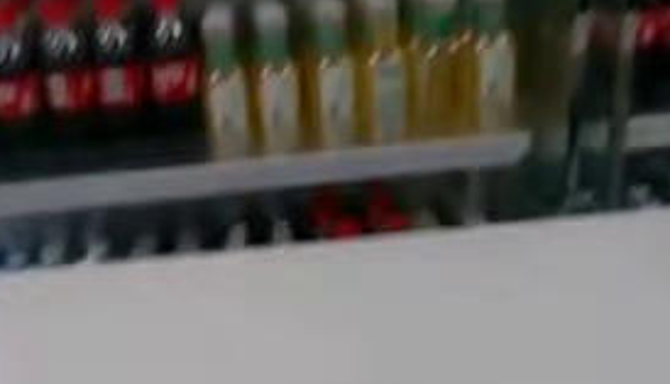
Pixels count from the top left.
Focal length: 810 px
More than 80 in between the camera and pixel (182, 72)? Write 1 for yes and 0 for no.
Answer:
0
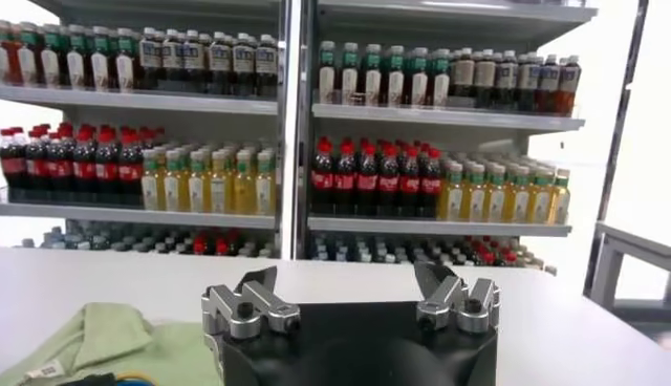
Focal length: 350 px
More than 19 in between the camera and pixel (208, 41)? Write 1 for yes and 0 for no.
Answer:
1
